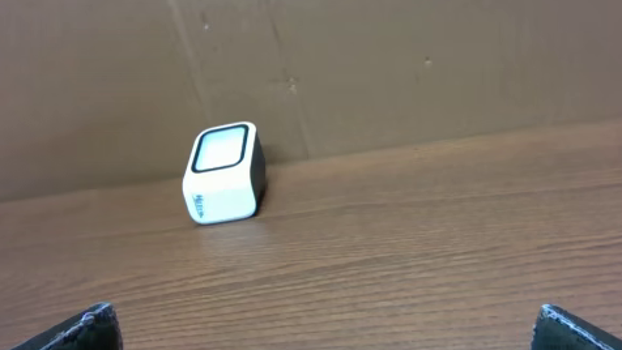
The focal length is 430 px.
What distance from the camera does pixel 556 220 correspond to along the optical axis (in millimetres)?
391

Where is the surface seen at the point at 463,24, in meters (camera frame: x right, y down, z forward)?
(0.197, -0.195, 0.538)

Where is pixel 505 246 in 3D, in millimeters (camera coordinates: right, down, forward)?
(175, 64, 375)

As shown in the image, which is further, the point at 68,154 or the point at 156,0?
the point at 68,154

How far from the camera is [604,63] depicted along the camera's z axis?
522 mm

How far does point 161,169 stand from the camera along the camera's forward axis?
2.432 feet

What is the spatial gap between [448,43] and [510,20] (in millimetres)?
78

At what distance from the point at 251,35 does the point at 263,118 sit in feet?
0.403

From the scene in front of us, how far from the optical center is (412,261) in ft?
1.270

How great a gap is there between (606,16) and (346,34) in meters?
0.320

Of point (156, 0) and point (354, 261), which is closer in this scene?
point (354, 261)

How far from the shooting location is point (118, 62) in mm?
666

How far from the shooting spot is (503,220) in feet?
1.346

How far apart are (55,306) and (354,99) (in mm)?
447

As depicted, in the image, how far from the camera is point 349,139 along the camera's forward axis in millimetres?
642

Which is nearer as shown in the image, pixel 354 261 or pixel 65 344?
pixel 65 344

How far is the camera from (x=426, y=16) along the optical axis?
1.779 ft
